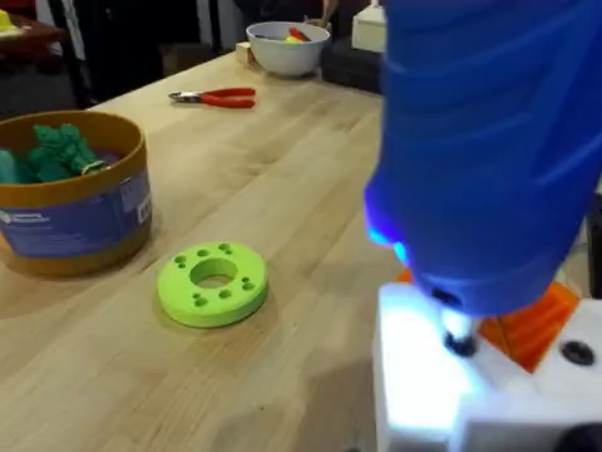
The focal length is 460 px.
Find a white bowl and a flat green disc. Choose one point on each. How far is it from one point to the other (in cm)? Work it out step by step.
White bowl: pixel (289, 50), depth ≈ 79.1 cm
Flat green disc: pixel (212, 283), depth ≈ 39.5 cm
Gap across the image ≈ 35.6 cm
Depth gap = 79.1 - 39.5 = 39.6 cm
Distance = √(gap across the image² + depth gap²) = √(35.6² + 39.6²) = 53.2 cm
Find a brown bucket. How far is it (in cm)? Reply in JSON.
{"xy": [57, 195], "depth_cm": 33.5}
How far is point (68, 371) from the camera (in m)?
0.32
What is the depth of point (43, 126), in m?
0.42
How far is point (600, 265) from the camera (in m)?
0.45
